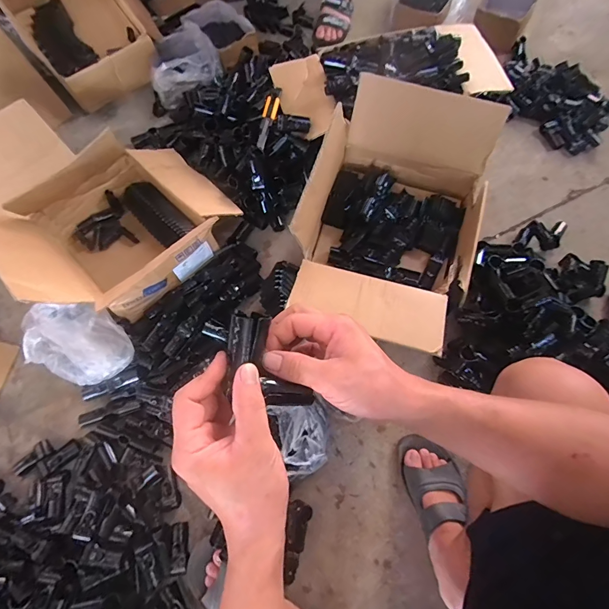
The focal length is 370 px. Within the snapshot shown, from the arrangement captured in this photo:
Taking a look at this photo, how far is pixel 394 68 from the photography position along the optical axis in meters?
0.93

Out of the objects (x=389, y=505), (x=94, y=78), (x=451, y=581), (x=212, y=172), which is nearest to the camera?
(x=451, y=581)

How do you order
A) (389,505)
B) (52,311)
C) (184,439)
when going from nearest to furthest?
(184,439) → (389,505) → (52,311)

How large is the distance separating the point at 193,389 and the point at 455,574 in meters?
0.57

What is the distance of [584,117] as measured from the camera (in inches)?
39.66

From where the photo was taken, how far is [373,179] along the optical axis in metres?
0.87

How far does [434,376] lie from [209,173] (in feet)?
2.46

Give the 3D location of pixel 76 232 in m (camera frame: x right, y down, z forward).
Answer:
(-0.568, -0.181, 0.943)

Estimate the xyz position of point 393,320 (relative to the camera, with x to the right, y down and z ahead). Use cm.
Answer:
(16.8, 3.1, 70.1)

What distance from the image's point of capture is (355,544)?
71.5 centimetres

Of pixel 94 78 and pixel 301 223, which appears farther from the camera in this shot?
pixel 94 78

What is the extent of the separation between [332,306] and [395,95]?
1.498 ft

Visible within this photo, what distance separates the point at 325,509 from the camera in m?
0.73

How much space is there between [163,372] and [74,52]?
969 mm

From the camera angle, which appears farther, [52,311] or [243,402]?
[52,311]

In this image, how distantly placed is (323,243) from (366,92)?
1.056ft

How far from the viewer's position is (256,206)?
928 millimetres

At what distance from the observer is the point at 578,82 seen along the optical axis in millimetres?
1026

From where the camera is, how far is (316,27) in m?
1.26

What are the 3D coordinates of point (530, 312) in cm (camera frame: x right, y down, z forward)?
(45.4, 1.6, 74.2)

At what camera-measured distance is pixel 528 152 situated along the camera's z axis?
102.2 centimetres

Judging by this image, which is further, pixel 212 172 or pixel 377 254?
pixel 212 172

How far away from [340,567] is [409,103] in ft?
3.03
